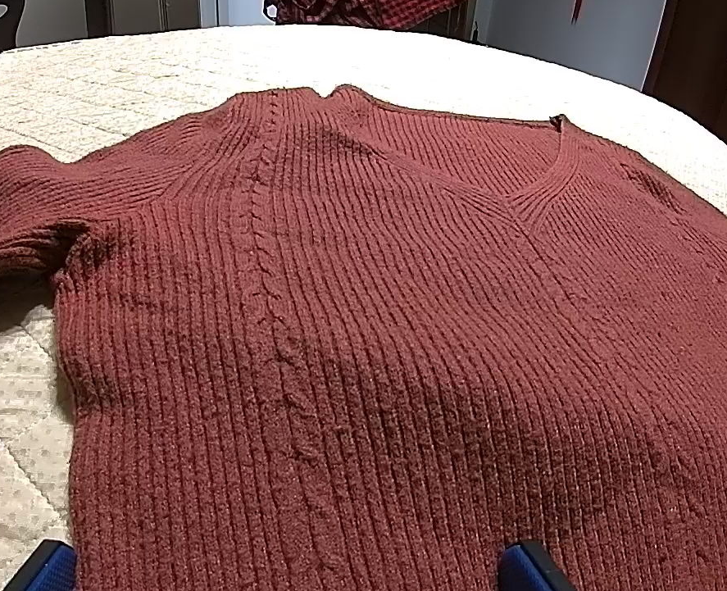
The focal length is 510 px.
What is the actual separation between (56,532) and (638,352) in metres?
0.185

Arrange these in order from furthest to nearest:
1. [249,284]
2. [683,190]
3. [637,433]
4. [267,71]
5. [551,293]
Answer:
[267,71] → [683,190] → [551,293] → [249,284] → [637,433]

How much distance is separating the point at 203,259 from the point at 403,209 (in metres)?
0.090

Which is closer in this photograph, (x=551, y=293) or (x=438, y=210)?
(x=551, y=293)

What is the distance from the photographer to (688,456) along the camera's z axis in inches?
4.90

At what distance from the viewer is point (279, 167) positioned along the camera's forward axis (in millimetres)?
222

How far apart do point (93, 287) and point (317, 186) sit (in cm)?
10.5

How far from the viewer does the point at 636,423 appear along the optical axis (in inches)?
5.07

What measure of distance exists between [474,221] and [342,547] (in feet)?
0.500

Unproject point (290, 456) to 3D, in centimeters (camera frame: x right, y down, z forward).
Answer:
(-1.7, 3.8, 11.3)

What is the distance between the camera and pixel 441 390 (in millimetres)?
129

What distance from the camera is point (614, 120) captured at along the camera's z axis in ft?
1.383

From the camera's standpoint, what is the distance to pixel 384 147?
0.252 m

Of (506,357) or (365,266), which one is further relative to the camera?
(365,266)

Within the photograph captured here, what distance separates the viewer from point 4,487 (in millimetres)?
101

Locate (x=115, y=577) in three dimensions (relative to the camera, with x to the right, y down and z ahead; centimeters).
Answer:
(-5.3, 6.0, 8.7)

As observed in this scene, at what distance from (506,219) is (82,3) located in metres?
0.691

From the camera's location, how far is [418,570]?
0.099m

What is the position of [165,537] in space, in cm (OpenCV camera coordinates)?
(-4.3, 5.2, 9.6)

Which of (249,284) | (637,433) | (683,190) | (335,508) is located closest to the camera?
(335,508)

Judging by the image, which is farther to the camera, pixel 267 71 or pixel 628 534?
pixel 267 71

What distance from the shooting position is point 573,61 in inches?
86.89

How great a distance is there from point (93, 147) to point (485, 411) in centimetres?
24.9
